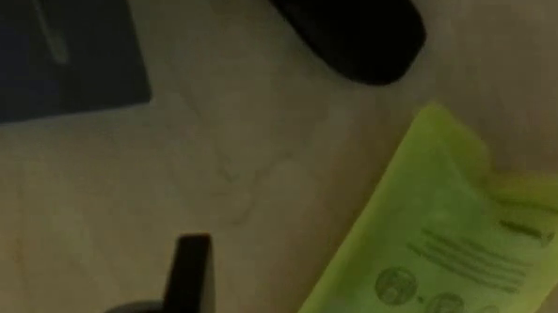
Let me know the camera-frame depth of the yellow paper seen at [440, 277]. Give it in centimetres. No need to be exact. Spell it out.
Eighteen centimetres.
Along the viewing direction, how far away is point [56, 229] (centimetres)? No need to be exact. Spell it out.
Eighteen centimetres.
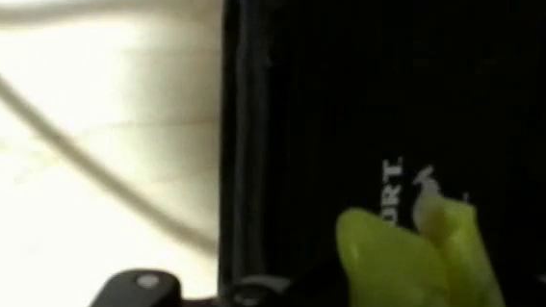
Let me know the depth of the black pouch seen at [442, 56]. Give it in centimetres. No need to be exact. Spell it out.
Seventeen centimetres.
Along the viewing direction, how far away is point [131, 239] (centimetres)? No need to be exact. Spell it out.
Twenty-one centimetres.
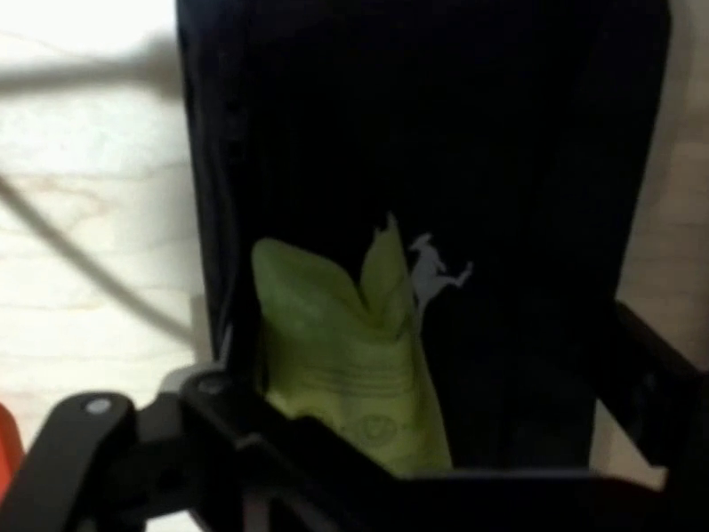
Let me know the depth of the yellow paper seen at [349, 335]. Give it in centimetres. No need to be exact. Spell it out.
Fourteen centimetres.
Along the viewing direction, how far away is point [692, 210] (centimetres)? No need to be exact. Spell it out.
Seventeen centimetres.
